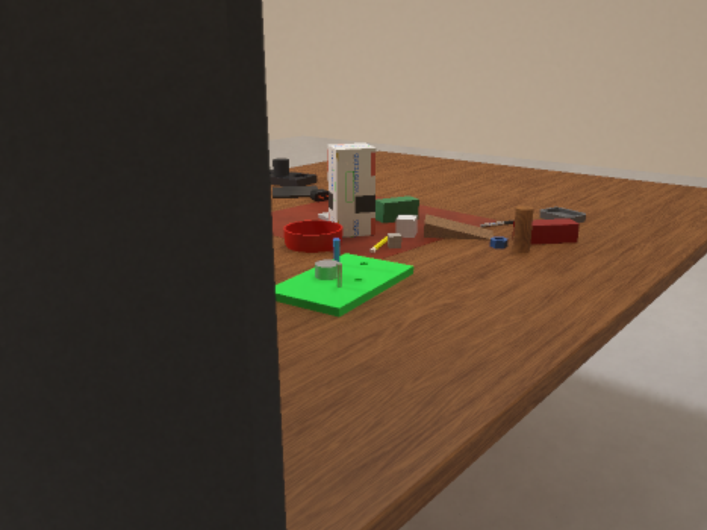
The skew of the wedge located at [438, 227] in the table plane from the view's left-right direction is 9 degrees.
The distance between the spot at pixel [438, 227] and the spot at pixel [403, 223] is 61 mm.
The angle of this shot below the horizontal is 18 degrees.
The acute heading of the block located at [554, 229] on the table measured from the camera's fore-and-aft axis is 82 degrees.
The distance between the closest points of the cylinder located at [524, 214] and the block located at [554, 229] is 18 mm.
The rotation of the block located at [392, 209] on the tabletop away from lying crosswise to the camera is 25 degrees.
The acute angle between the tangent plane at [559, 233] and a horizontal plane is 90 degrees.
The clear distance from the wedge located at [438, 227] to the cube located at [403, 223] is 14 mm.
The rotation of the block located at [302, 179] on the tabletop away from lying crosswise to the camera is 33 degrees.
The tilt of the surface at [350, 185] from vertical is 0 degrees.
